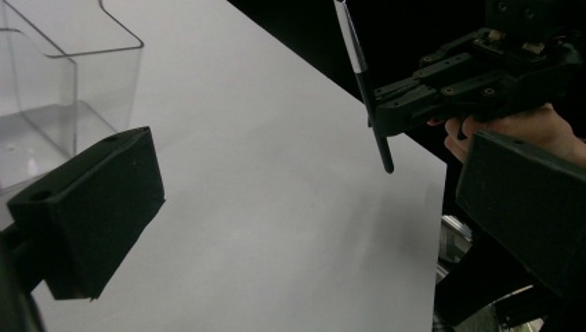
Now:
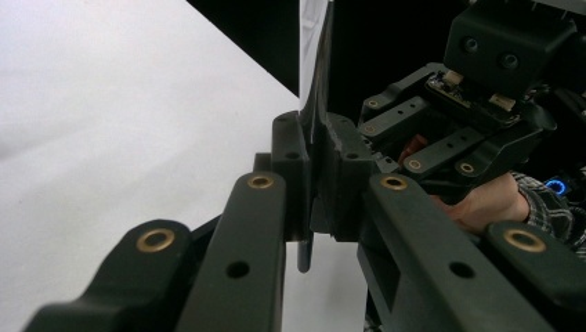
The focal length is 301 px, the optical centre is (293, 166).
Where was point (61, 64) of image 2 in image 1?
[165, 86]
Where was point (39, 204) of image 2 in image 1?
hidden
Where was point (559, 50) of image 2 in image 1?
moved
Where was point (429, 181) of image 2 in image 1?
moved
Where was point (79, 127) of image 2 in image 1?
[182, 136]
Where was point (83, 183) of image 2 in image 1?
[189, 180]
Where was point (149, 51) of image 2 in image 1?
[227, 69]
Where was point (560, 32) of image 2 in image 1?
moved
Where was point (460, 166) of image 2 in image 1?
moved
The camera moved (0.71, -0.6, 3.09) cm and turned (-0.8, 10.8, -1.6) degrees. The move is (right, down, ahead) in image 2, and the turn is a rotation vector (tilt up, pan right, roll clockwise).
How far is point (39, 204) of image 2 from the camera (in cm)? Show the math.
Same point in image 1: hidden, so can't triangulate
Depth by eye ~ 16.8 cm
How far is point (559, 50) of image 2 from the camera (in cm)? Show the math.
Same point in image 1: it moved, so can't triangulate
Depth by eye ~ 13.4 cm
